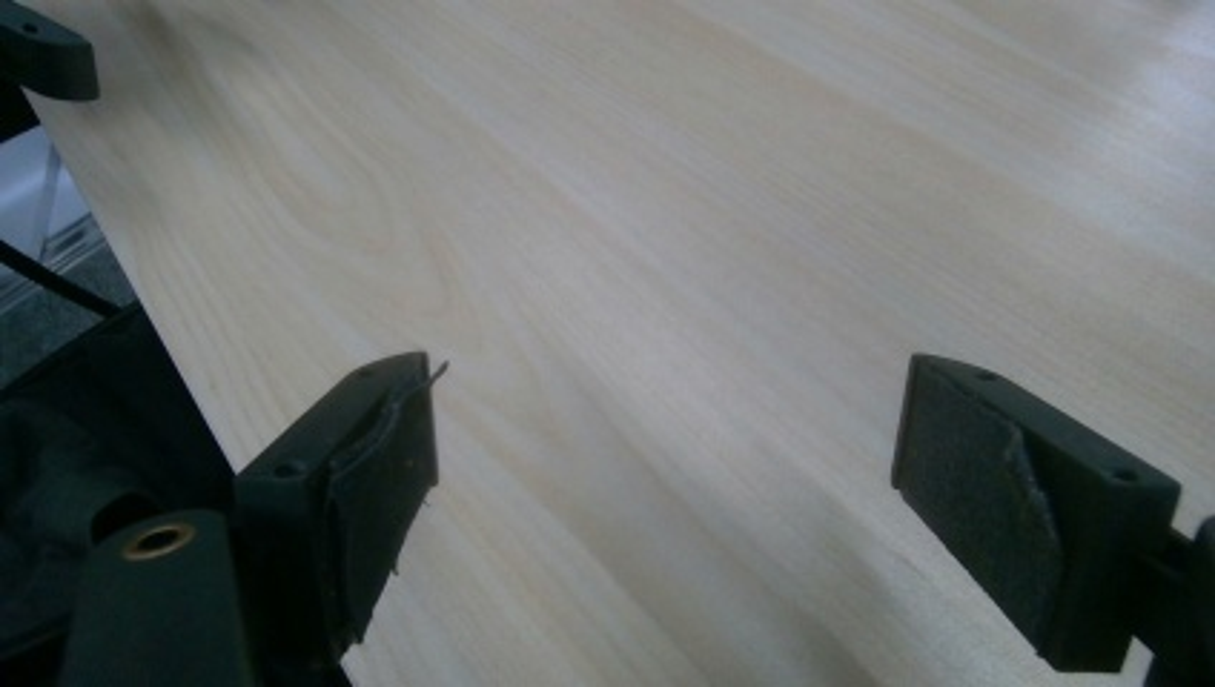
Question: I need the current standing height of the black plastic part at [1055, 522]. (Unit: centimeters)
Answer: 4.9

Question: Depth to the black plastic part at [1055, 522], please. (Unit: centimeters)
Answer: 8.3

